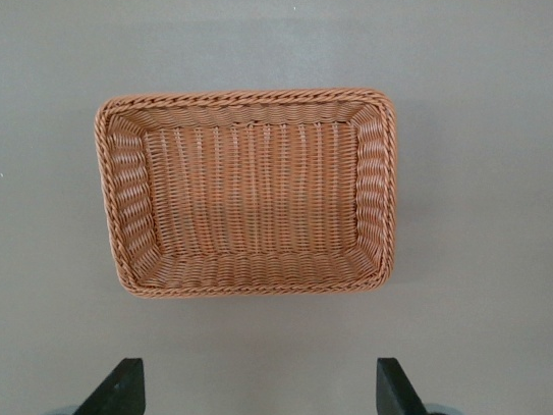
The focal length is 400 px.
Prompt: How much is the distance from the surface at [130, 249] to the surface at [51, 216], in centimeters?
Response: roughly 13.2 cm

Prompt: Please report the distance between the lens and the surface at [51, 216]. Give it in centimeters.
Response: roughly 53.1 cm

Prompt: Compared with the surface at [356, 394], is the surface at [386, 4] closer to the camera?
Response: yes

Prompt: Say the depth of the surface at [173, 120]. Give it in centimeters.
Response: roughly 48.2 cm

Prompt: What is the depth value of the surface at [130, 249], in centimeters?
Response: roughly 49.3 cm

Prompt: Can you tell how far the surface at [476, 301] is from the camera, in centimeters?
Response: roughly 54.8 cm

Prompt: Depth of the surface at [261, 124] from the viewer, in centimeters?
Response: roughly 49.7 cm

